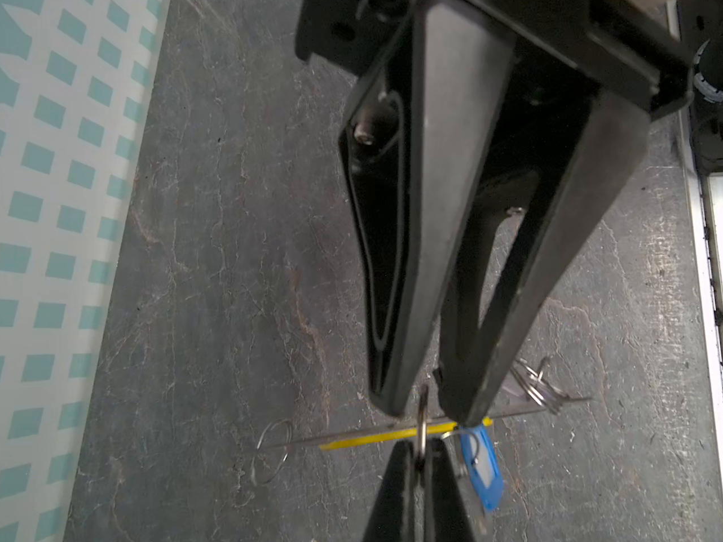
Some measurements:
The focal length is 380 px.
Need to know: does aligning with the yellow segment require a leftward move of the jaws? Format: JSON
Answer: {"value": true}
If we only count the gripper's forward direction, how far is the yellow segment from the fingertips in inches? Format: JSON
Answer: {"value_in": 8.2}
